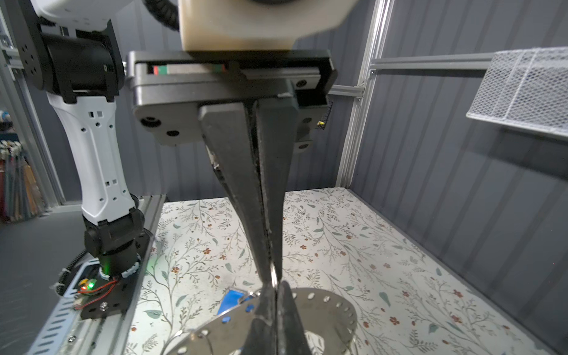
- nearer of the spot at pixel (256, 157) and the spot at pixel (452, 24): The spot at pixel (256, 157)
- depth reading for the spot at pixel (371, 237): 0.631 m
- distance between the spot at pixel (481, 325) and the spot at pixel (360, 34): 0.814 m
